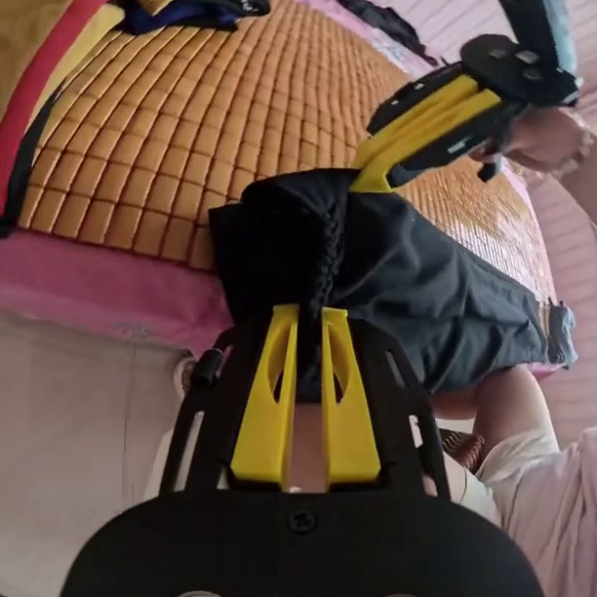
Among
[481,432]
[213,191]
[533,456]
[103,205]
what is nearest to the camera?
[103,205]

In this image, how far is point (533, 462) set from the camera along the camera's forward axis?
0.439 metres

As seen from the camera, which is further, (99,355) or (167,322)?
(99,355)

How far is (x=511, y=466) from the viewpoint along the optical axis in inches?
18.08

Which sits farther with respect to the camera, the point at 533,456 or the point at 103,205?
the point at 533,456

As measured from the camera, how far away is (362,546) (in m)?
0.040

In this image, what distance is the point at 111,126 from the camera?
27.0cm

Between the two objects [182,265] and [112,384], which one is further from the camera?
[112,384]

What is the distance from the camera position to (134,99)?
292 millimetres

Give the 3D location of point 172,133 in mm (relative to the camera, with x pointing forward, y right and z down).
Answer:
(312, -172, -222)

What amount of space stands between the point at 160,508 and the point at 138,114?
43.0 cm

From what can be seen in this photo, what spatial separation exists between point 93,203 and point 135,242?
7.2cm

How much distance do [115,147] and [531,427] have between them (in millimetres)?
1062

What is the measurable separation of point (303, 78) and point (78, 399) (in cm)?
108.0

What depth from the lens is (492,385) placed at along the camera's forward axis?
74.9 cm

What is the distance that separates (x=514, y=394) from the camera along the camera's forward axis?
2.152ft

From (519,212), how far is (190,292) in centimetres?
183.7

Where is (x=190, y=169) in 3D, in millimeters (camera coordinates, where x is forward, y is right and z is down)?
(315, -138, -164)

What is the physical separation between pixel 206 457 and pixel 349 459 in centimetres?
3.7

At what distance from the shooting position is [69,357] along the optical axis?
69.1cm

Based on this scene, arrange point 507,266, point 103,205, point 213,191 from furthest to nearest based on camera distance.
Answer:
point 507,266 > point 213,191 > point 103,205

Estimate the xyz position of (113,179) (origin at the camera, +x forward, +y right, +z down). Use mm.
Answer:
(263, -217, -138)

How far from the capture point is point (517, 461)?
0.463 m
